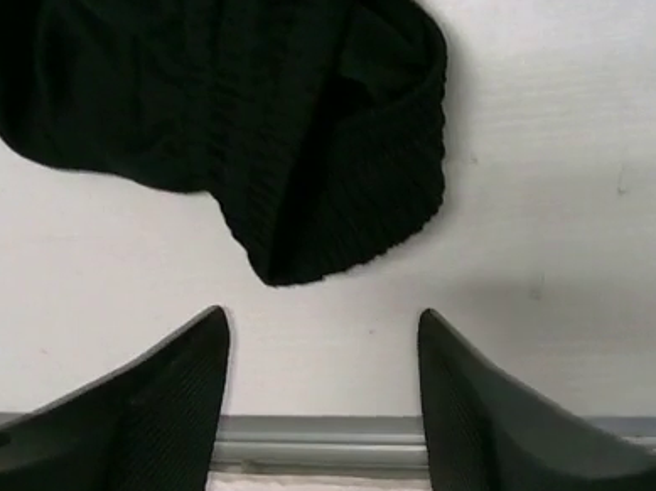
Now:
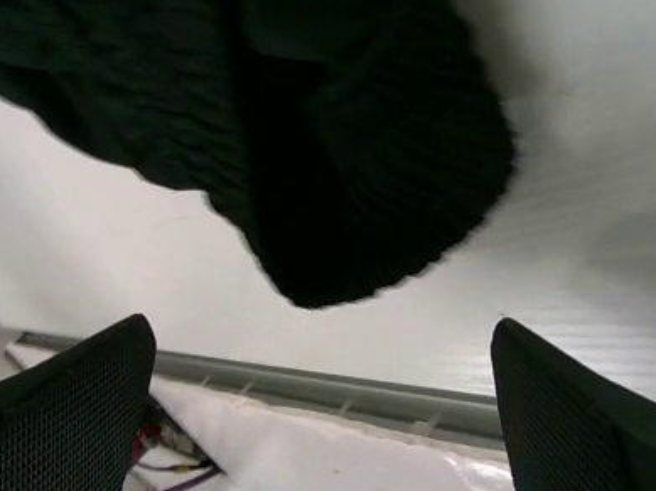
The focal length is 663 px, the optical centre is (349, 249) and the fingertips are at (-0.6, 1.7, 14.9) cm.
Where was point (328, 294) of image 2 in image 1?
[286, 273]
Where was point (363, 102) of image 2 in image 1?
[393, 123]
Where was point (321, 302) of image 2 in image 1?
[280, 282]
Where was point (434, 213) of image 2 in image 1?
[395, 214]
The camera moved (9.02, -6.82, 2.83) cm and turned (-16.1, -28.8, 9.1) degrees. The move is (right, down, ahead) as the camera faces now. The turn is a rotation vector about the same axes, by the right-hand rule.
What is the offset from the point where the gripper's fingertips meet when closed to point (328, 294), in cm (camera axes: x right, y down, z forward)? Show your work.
Same point in image 1: (286, 273)
Lens distortion: small
Without the rotation = (286, 273) rotated by (16.1, 28.8, -9.1) degrees = (629, 55)
Parallax in x = 629 - 328 = 301 px
Pixels from centre = 629 - 349 = 280 px
Depth = (focal length * move right - pixels from centre * move ahead) / parallax = (663 * 9.02 - 280 * 2.83) / 301 = (5980.26 - 792.4) / 301 = 5187.86 / 301 = 17.2 cm
Right of the camera = (x - centre x) * depth / focal length = (328 - 349) * 17.2 / 663 = -0.5 cm
Down from the camera = (y - centre y) * depth / focal length = (294 - 249) * 17.2 / 663 = 1.2 cm
From the fingertips = (right, down, depth) - fingertips = (-0.5, 1.2, 17.2) - (-0.6, 1.7, 14.9) = (0.1, -0.5, 2.3) cm
Would the fingertips close on that exact spot? no
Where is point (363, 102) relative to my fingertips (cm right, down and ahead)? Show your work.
Same point in image 1: (393, 123)
Lens distortion: small
Without the rotation = (393, 123) rotated by (16.1, 28.8, -9.1) degrees = (755, -176)
Parallax in x = 755 - 363 = 392 px
Pixels from centre = 755 - 349 = 406 px
Depth = (focal length * move right - pixels from centre * move ahead) / parallax = (663 * 9.02 - 406 * 2.83) / 392 = (5980.26 - 1148.98) / 392 = 4831.28 / 392 = 12.3 cm
Right of the camera = (x - centre x) * depth / focal length = (363 - 349) * 12.3 / 663 = 0.3 cm
Down from the camera = (y - centre y) * depth / focal length = (102 - 249) * 12.3 / 663 = -2.7 cm
From the fingertips = (right, down, depth) - fingertips = (0.3, -2.7, 12.3) - (-0.6, 1.7, 14.9) = (0.9, -4.4, -2.6) cm
Would the fingertips close on that exact spot? no
